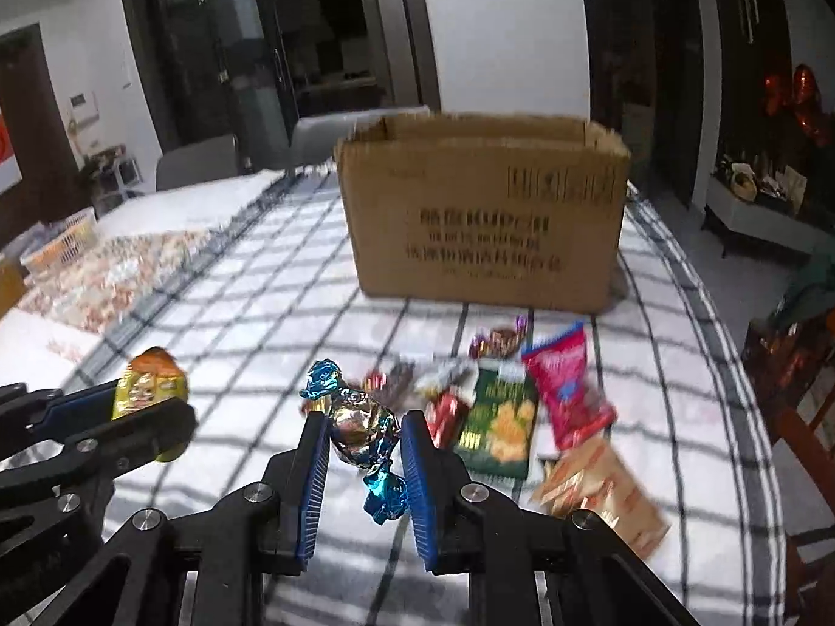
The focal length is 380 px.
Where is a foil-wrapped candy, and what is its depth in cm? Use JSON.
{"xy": [364, 433], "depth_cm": 11.7}
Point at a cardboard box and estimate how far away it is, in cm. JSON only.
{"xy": [482, 209], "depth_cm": 26.8}
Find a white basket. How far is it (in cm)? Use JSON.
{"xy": [77, 236], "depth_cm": 74.6}
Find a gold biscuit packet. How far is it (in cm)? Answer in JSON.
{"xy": [151, 379], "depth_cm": 13.3}
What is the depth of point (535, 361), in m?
0.23
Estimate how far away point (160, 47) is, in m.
1.45
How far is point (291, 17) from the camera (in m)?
2.78
